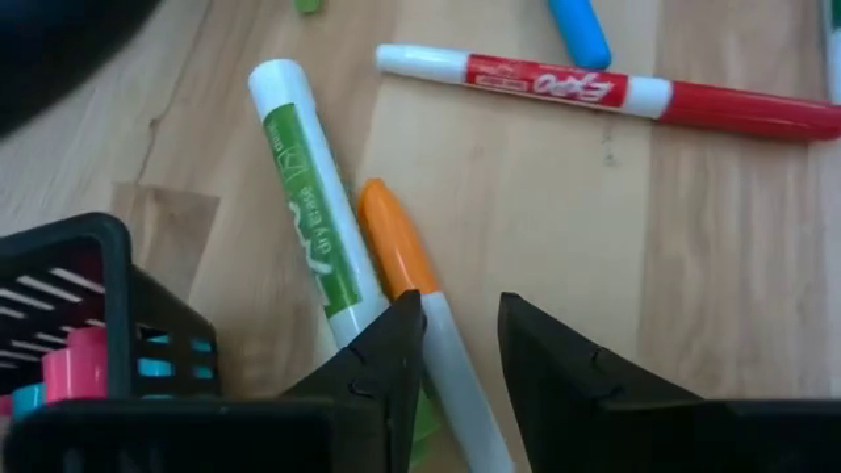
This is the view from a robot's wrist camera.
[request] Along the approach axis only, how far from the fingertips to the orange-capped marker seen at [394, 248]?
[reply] 0.4 inches
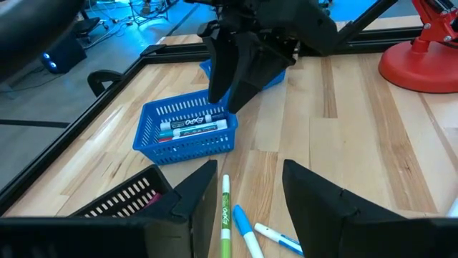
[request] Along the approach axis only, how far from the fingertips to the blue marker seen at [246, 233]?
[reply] 4.2 inches
